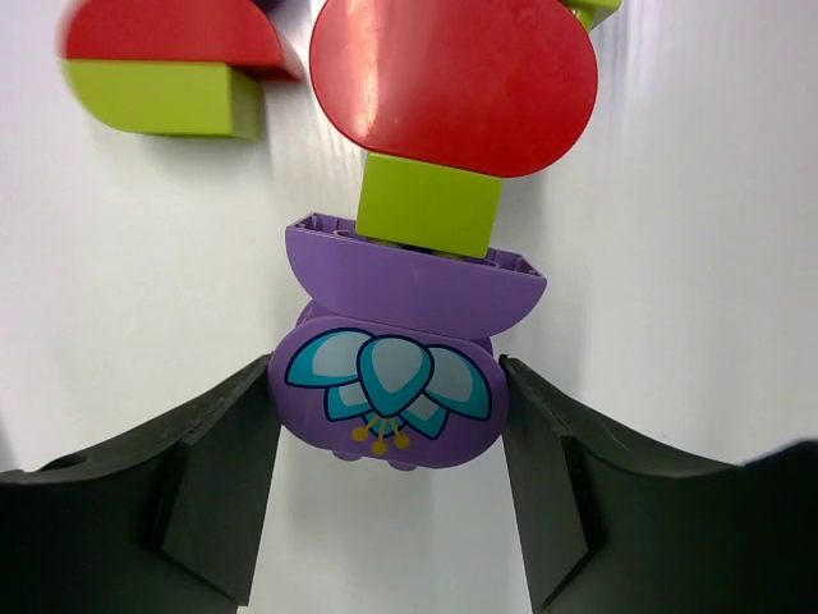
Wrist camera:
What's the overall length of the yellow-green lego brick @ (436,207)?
3 cm.
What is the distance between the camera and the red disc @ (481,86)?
11 cm.
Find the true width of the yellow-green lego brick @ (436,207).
2 cm.
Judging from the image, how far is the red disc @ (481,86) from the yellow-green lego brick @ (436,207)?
3 cm.
